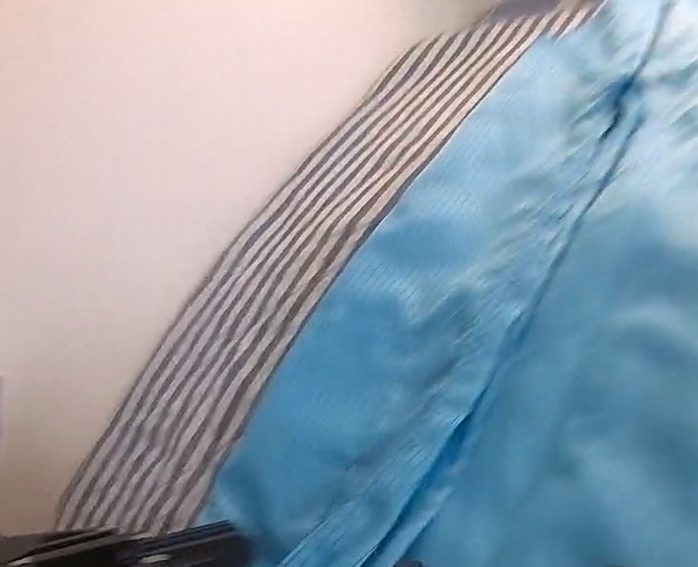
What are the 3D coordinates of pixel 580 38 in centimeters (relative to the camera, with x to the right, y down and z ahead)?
(18.7, -22.5, 47.2)

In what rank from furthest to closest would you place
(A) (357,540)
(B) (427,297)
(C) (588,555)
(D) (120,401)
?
(D) (120,401) > (B) (427,297) > (A) (357,540) > (C) (588,555)

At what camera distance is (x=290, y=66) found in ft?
2.236

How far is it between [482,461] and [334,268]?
0.236 metres

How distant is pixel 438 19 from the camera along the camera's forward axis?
33.35 inches

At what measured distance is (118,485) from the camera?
1.456 ft

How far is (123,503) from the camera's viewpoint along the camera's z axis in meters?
0.419

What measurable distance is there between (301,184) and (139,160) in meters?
0.169

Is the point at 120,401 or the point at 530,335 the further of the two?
the point at 120,401

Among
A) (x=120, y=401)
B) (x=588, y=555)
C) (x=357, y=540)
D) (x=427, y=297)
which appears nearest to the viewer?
(x=588, y=555)

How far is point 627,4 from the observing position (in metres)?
0.471

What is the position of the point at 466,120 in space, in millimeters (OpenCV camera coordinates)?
(88, -133, 466)

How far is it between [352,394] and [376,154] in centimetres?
29.4

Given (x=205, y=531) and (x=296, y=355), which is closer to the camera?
(x=205, y=531)

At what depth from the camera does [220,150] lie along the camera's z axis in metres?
0.625

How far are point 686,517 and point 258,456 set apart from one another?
0.756 feet

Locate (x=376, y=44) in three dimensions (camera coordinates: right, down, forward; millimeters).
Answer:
(21, -324, 769)

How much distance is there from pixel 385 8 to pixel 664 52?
0.482 metres

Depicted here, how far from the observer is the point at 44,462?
18.95 inches

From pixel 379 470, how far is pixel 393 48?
0.664 meters

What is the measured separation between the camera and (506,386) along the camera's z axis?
258mm

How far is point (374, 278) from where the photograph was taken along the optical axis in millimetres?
380

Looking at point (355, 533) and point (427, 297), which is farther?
point (427, 297)
